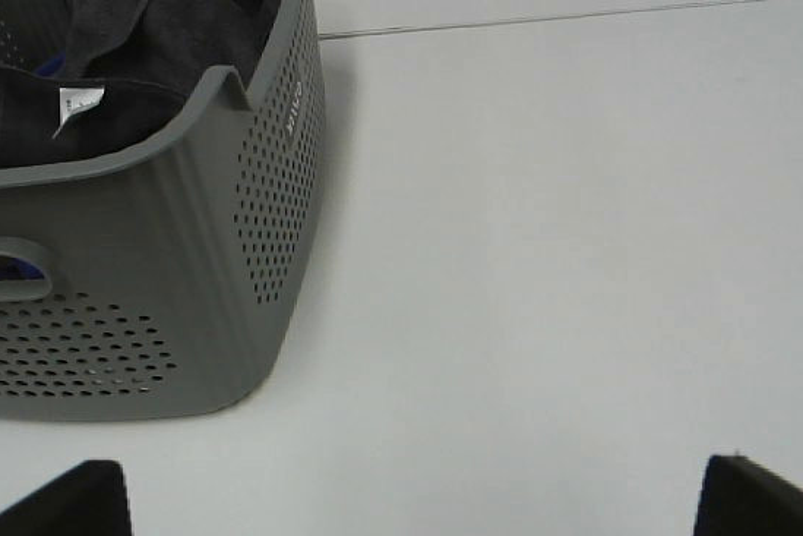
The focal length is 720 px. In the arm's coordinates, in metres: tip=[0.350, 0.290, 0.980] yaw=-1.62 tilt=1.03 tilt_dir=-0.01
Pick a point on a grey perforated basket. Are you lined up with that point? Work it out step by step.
Grey perforated basket: at (168, 249)
Where the gripper would land if lowered straight down: below the image
Error right in the image ≈ -0.110 m
Error up in the image ≈ 0.169 m
Image right, in the arm's axes = (cos(yaw), sin(yaw)) = (cos(-1.62), sin(-1.62)) = (-0.049, -0.999)
Image up, in the arm's axes = (-sin(yaw), cos(yaw)) = (0.999, -0.049)
Move = error right · image right + error up · image up = -0.110 · (-0.049, -0.999) + 0.169 · (0.999, -0.049) = (0.174, 0.102) m
Target = tip + move = (0.350, 0.290) + (0.174, 0.102) = (0.524, 0.392) m
Length of the move = √(0.174² + 0.102²) = 0.202 m
Lined up (within 0.02 m)? 0.202 ≥ 0.02, so no
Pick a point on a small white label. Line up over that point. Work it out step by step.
Small white label: at (79, 101)
Where the gripper would land if lowered straight down: below the image
Error right in the image ≈ -0.204 m
Error up in the image ≈ 0.320 m
Image right, in the arm's axes = (cos(yaw), sin(yaw)) = (cos(-1.62), sin(-1.62)) = (-0.049, -0.999)
Image up, in the arm's axes = (-sin(yaw), cos(yaw)) = (0.999, -0.049)
Move = error right · image right + error up · image up = -0.204 · (-0.049, -0.999) + 0.320 · (0.999, -0.049) = (0.330, 0.188) m
Target = tip + move = (0.350, 0.290) + (0.330, 0.188) = (0.680, 0.478) m
Length of the move = √(0.330² + 0.188²) = 0.380 m
Lined up to begin with (within 0.02 m)? 0.380 ≥ 0.02, so no
